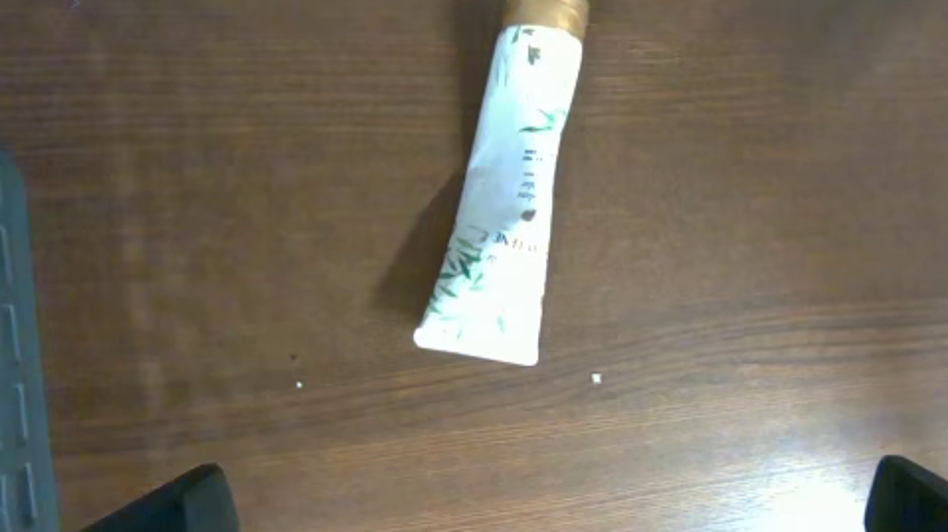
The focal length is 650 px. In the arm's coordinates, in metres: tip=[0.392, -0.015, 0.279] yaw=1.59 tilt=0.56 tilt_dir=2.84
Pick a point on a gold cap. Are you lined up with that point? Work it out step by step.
Gold cap: at (543, 2)
Spot straight below the gripper: (457, 363)
Gap right in the image ≈ 0.039 m
Gap up in the image ≈ 0.198 m
Image right, in the arm's axes = (cos(yaw), sin(yaw)) = (cos(1.59), sin(1.59)) = (-0.019, 1.000)
Image up, in the arm's axes = (-sin(yaw), cos(yaw)) = (-1.000, -0.019)
Move = gap right × image right + gap up × image up = 0.039 × (-0.019, 1.000) + 0.198 × (-1.000, -0.019) = (-0.199, 0.035) m
New position = tip + move = (0.392, -0.015) + (-0.199, 0.035) = (0.193, 0.020) m
Length of the move = √((-0.199)² + 0.035²) = 0.202 m
Lined up (within 0.02 m)? 0.202 ≥ 0.02, so no
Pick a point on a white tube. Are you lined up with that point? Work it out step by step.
White tube: at (481, 321)
Spot straight below the gripper: (457, 363)
Gap right in the image ≈ 0.011 m
Gap up in the image ≈ 0.025 m
Image right, in the arm's axes = (cos(yaw), sin(yaw)) = (cos(1.59), sin(1.59)) = (-0.019, 1.000)
Image up, in the arm's axes = (-sin(yaw), cos(yaw)) = (-1.000, -0.019)
Move = gap right × image right + gap up × image up = 0.011 × (-0.019, 1.000) + 0.025 × (-1.000, -0.019) = (-0.025, 0.011) m
New position = tip + move = (0.392, -0.015) + (-0.025, 0.011) = (0.367, -0.004) m
Length of the move = √((-0.025)² + 0.011²) = 0.027 m
Lined up (within 0.02 m)? 0.027 ≥ 0.02, so no
